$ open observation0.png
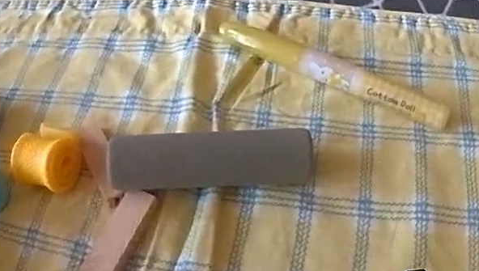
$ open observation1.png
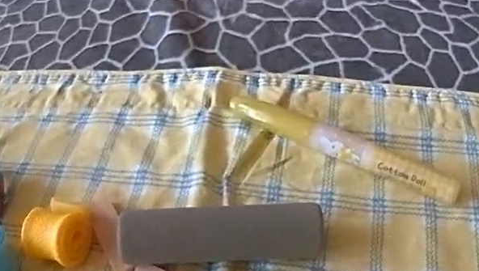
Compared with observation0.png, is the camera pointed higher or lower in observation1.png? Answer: higher
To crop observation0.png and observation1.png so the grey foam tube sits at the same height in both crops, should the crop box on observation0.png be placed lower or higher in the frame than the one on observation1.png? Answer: higher
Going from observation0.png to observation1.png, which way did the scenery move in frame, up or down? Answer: down
